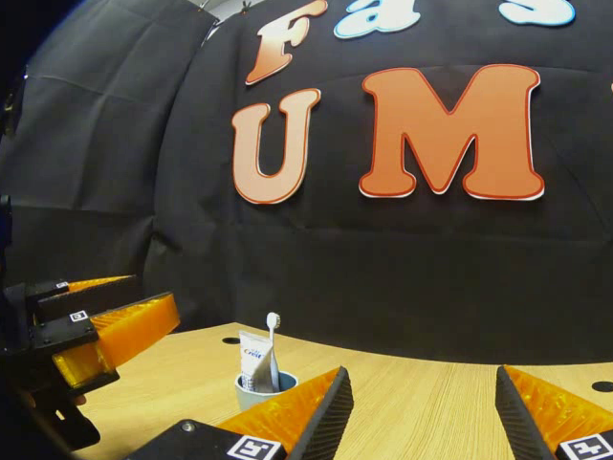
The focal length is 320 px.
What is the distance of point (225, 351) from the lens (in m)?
0.657

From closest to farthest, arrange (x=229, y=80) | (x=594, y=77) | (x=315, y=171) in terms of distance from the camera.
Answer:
(x=594, y=77) → (x=315, y=171) → (x=229, y=80)

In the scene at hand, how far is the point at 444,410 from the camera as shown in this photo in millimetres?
362

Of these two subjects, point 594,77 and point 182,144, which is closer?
point 594,77

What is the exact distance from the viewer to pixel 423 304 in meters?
0.599

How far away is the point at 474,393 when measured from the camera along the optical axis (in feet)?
1.316

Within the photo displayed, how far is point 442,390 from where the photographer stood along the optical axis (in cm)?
43.1

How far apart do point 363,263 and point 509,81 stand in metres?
0.548

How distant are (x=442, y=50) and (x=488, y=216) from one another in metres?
0.458

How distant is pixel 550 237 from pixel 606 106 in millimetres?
351

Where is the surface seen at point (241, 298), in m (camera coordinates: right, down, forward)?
(-0.201, 0.218, 0.904)

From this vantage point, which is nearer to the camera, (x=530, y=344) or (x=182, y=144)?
(x=530, y=344)

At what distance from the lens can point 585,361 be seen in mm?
396

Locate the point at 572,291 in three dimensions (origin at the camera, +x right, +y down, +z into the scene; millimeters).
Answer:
(488, 123, 425)

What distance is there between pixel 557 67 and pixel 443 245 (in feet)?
1.700

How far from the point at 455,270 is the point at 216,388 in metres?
0.518

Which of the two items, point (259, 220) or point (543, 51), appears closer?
point (543, 51)

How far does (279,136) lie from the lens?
832 millimetres

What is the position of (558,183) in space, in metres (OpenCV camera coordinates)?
(0.451, -0.117, 0.444)

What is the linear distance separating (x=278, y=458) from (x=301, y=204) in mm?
722

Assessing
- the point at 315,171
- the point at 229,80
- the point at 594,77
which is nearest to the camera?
the point at 594,77

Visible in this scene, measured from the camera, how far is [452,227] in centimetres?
56.4

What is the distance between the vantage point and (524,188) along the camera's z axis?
480mm
